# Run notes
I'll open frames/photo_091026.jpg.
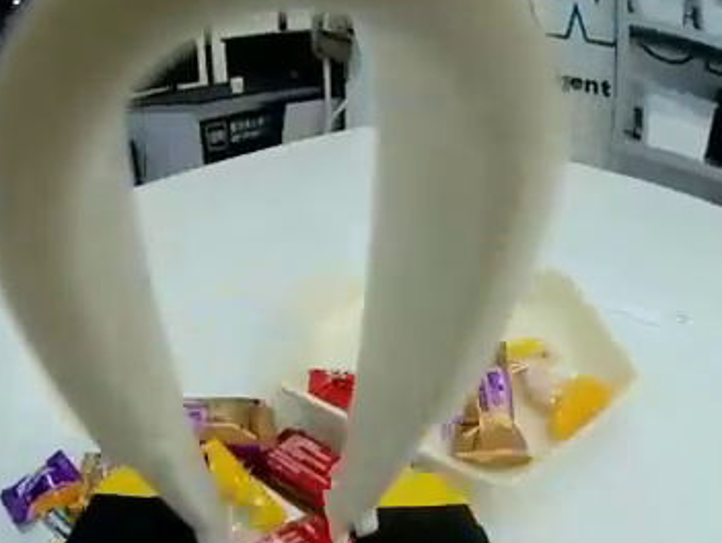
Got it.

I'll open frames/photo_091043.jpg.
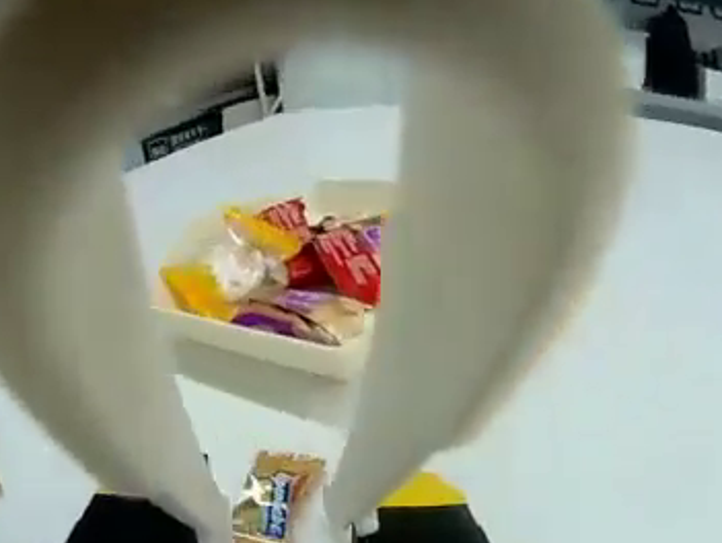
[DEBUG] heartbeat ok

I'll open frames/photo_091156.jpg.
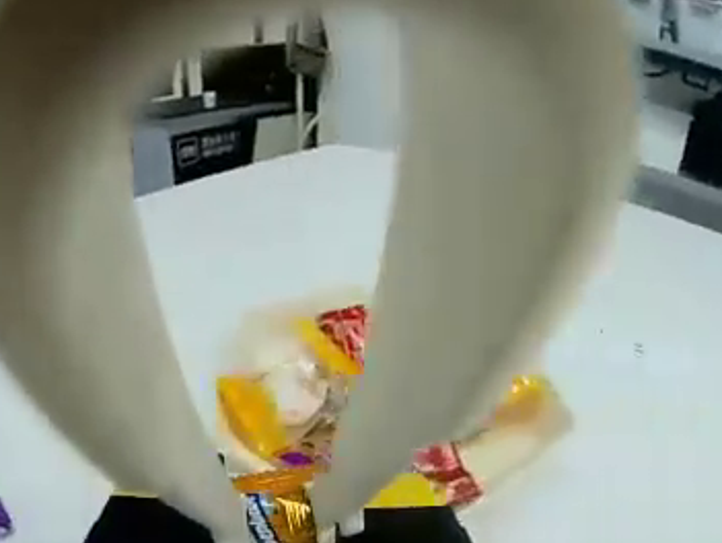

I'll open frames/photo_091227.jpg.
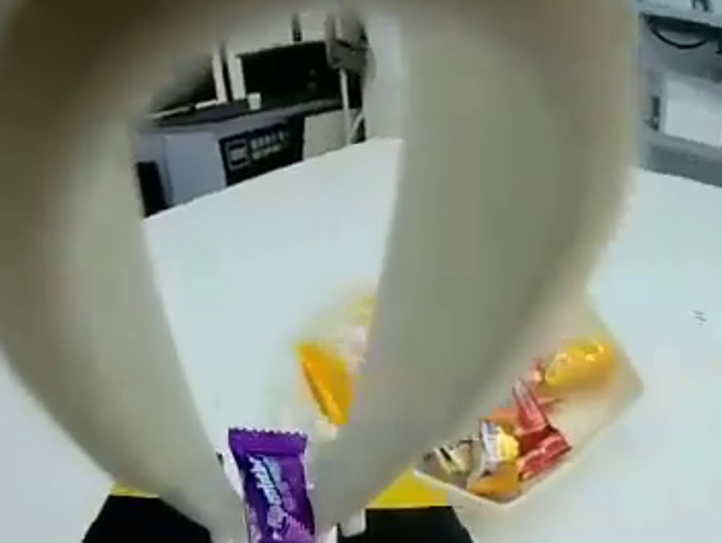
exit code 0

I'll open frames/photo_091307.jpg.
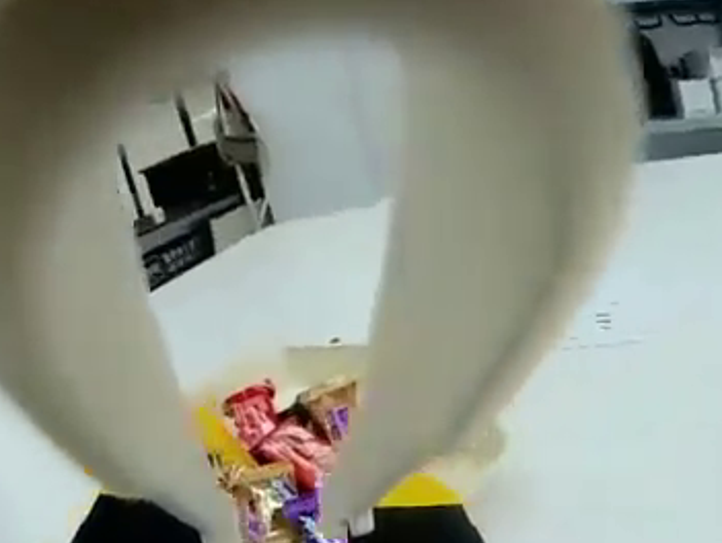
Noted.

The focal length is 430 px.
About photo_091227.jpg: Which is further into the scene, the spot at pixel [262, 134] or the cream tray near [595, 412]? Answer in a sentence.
Comparing the cream tray near [595, 412] and the spot at pixel [262, 134], the more distant object is the spot at pixel [262, 134].
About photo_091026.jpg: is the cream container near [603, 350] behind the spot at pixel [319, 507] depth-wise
Yes
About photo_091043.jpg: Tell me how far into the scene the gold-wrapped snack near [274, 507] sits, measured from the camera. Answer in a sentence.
Measured from the camera, the gold-wrapped snack near [274, 507] is 138 millimetres away.
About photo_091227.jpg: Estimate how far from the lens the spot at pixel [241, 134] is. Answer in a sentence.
The spot at pixel [241, 134] is at a depth of 2016 millimetres.
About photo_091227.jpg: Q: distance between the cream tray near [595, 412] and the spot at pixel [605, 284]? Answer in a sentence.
Taking depth into account, the cream tray near [595, 412] and the spot at pixel [605, 284] are 201 millimetres apart.
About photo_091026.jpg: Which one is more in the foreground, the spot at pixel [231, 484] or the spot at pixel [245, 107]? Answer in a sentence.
When the spot at pixel [231, 484] and the spot at pixel [245, 107] are compared by distance to the camera, the closer is the spot at pixel [231, 484].
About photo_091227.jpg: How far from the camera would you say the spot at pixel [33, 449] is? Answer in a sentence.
Relative to the camera, the spot at pixel [33, 449] sits at a depth of 204 millimetres.
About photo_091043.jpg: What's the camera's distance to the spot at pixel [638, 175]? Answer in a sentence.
The distance between the camera and the spot at pixel [638, 175] comes out to 419 millimetres.
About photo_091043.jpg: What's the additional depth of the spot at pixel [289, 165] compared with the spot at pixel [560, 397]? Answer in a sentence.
Relative to the camera, the spot at pixel [289, 165] is deeper than the spot at pixel [560, 397] by 395 millimetres.
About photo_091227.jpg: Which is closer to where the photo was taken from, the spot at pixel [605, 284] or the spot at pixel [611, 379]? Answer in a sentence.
Looking at the spot at pixel [605, 284] and the spot at pixel [611, 379], what sits nearer the lens is the spot at pixel [611, 379].
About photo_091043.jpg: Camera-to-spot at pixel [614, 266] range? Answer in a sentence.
From where the picture was taken, the spot at pixel [614, 266] is about 269 millimetres away.
